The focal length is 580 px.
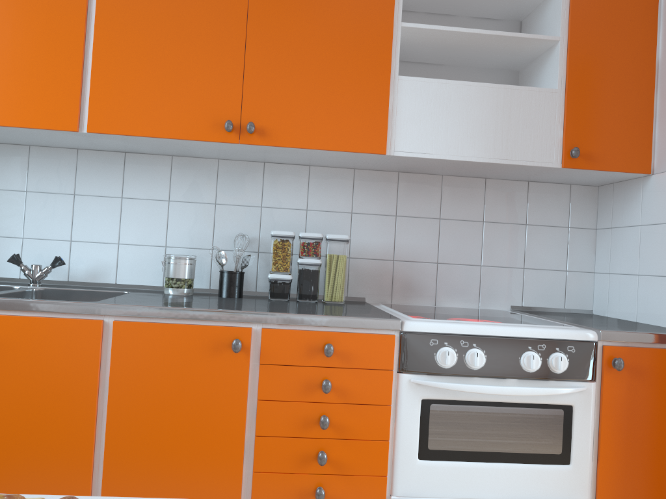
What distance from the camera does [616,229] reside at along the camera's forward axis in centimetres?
232

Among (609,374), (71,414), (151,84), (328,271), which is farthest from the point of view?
(328,271)

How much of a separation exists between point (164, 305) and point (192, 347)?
0.49 feet

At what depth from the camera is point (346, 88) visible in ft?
6.68

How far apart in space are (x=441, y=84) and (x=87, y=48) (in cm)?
125

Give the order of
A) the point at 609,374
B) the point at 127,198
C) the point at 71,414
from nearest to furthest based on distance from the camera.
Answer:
the point at 71,414 < the point at 609,374 < the point at 127,198

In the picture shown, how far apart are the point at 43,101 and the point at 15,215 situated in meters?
0.57

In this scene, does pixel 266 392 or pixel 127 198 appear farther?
pixel 127 198

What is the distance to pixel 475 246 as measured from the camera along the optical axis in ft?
7.96

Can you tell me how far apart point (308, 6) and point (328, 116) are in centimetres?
39

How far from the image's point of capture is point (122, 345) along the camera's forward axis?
166 cm

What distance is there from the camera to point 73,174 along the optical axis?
7.57 feet

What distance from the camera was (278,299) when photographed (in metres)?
2.15

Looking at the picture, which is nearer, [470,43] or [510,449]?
[510,449]

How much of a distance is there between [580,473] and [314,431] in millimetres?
823

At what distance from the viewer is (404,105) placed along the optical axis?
6.77ft

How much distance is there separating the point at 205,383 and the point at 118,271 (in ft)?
2.80

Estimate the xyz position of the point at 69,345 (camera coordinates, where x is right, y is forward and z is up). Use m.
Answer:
(-0.70, 1.64, -0.29)

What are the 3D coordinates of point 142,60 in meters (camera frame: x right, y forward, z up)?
(-0.60, 1.98, 0.63)

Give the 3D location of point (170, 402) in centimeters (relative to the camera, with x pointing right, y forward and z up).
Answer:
(-42, 166, -46)

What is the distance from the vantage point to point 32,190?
2.29m

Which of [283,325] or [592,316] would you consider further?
[592,316]

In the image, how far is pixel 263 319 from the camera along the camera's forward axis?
1686mm
